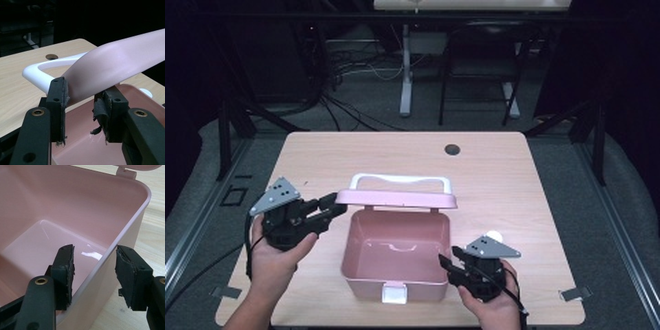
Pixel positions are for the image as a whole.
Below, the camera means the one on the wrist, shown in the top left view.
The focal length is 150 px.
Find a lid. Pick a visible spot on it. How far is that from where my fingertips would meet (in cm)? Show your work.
Where the fingertips would meet: pixel (79, 92), depth ≈ 11.4 cm
Lid: pixel (134, 51), depth ≈ 9.3 cm
Forward = object depth - fingertip depth = 9.3 - 11.4 = -2.1 cm
Right of the fingertips ≈ 3.2 cm
Down from the fingertips ≈ -2.7 cm
Distance = √(forward² + right² + down²) = √((-2.1)² + 3.2² + (-2.7)²) = 4.7 cm
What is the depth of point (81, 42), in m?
0.726
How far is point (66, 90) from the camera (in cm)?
9.5
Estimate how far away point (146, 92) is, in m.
0.491
